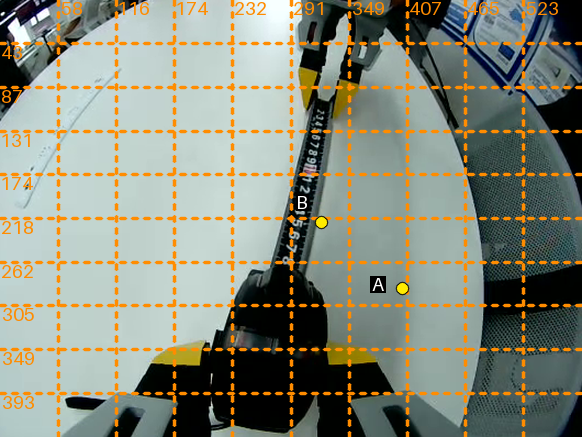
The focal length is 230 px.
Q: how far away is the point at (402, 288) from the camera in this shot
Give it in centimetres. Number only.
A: 18.0
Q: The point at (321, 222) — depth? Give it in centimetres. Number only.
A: 19.4
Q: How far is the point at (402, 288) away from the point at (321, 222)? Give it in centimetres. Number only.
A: 9.3
